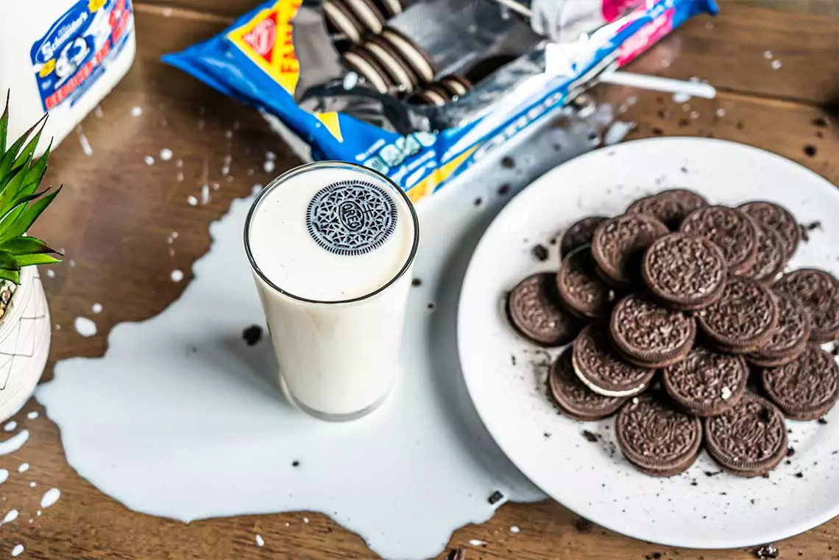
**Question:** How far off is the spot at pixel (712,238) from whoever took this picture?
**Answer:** about 0.794 m

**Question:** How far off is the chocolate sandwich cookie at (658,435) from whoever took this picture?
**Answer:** about 0.748 m

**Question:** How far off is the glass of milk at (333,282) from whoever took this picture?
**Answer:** about 0.653 m

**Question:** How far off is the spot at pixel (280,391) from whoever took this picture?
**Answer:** about 0.788 m

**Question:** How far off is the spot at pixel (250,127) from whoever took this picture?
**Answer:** about 0.873 m

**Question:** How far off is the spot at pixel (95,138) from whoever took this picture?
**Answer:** about 0.862 m

